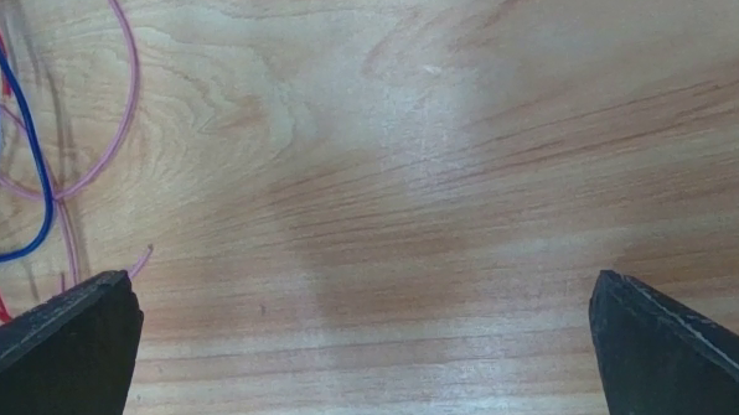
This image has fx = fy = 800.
Input: depth from camera for point (x=243, y=406)
a: 9.2 cm b: 2.1 cm c: 4.5 cm d: 19.2 cm
Output: d
Input: Estimate depth: point (x=428, y=22).
a: 7.8 cm b: 33.6 cm c: 16.2 cm
Output: c
Input: Which is the more distant of point (x=650, y=67) and point (x=376, y=159)?
a: point (x=650, y=67) b: point (x=376, y=159)
Output: b
Input: In this picture, how far from the camera is point (x=500, y=42)?
a: 34.0 cm b: 23.1 cm c: 15.6 cm d: 10.6 cm
Output: c
Input: distance from camera to point (x=538, y=171)?
a: 8.3 cm b: 29.6 cm c: 15.7 cm
Output: c
Input: What is the true 3D distance from point (x=428, y=22) to point (x=650, y=67)?
a: 8.0 cm b: 4.4 cm
Output: b
